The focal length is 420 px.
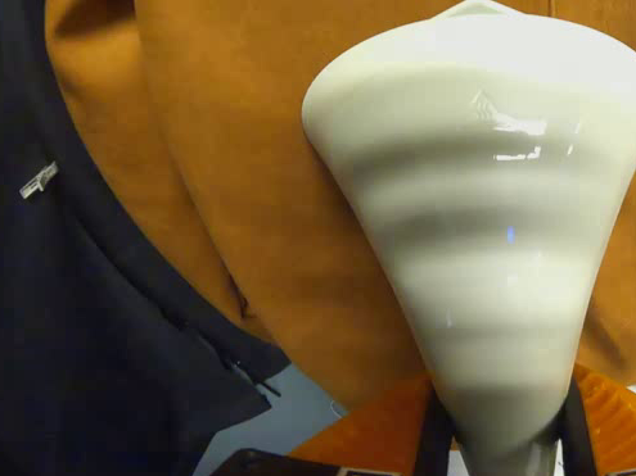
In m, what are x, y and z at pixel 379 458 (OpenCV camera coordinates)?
(0.009, 0.064, 0.095)

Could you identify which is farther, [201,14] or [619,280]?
[619,280]

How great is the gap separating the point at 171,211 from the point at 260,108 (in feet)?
0.262

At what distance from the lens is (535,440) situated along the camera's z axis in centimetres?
10.4

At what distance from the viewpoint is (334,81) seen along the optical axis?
0.374ft

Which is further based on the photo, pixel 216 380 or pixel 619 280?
pixel 216 380

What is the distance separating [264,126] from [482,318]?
0.325 feet

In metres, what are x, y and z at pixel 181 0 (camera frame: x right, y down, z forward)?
(-0.055, -0.081, 0.113)

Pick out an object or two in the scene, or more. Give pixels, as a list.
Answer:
- garment steamer (485, 226)
- dark garment (61, 264)

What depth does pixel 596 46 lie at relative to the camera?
0.280 feet

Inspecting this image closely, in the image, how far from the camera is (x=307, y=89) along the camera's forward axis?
12.8cm

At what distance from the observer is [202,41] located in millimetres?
123

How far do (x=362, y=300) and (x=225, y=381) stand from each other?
0.801 metres

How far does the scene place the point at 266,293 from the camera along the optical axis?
7.36 inches

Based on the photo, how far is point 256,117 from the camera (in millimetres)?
139

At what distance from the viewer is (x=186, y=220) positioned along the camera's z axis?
19.2 centimetres

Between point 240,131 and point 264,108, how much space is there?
1.4 centimetres

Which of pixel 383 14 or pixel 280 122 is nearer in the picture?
pixel 383 14
